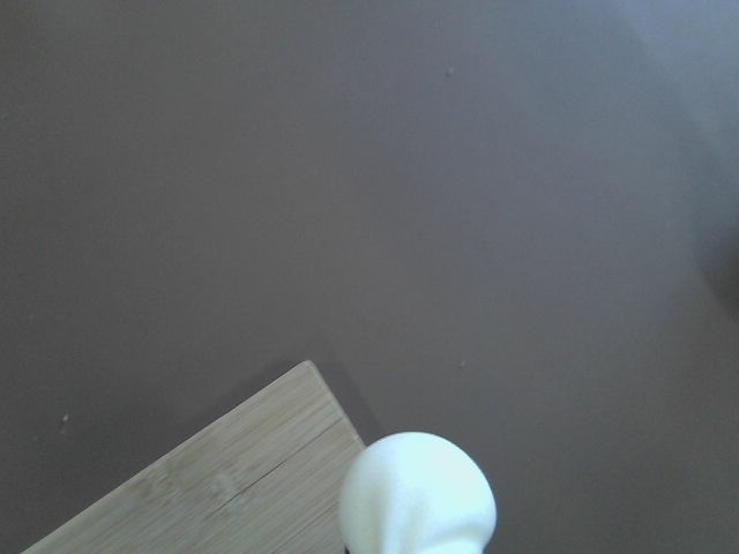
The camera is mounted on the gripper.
(1) Which is closer: the spot at pixel 616,89, the spot at pixel 238,526?
Solution: the spot at pixel 238,526
(2) From where this photo was taken, how far away is the spot at pixel 36,425? Round it.
Solution: 25cm
(3) What depth does the camera see the spot at pixel 671,236 at? Round it.
Solution: 34cm
(4) Say the depth of the spot at pixel 468,227. Round it.
Solution: 32cm
(5) Calculate the distance from the spot at pixel 616,89 to the spot at pixel 544,182. Round it.
Solution: 9cm
(6) Report the depth value at the spot at pixel 544,182. Round it.
Solution: 33cm
